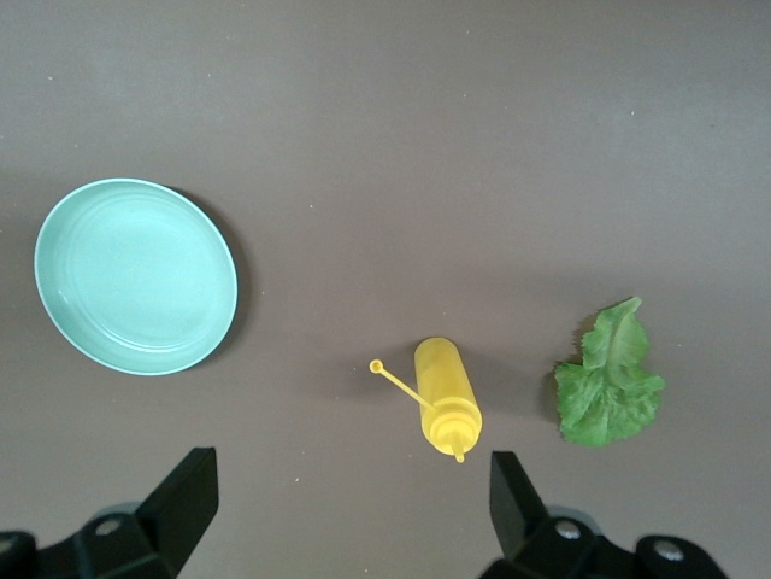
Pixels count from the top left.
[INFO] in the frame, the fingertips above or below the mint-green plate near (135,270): below
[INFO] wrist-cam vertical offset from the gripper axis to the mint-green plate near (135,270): 4.4 cm up
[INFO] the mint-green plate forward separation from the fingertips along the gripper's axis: 32.0 cm
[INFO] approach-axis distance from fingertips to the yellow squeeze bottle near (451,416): 18.3 cm
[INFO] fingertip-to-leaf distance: 41.8 cm
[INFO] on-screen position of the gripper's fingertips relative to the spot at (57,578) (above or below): above
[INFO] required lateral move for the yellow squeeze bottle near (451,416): right
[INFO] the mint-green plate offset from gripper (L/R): 24.5 cm to the left
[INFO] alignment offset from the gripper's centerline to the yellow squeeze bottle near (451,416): 6.0 cm to the right, 5.7 cm down
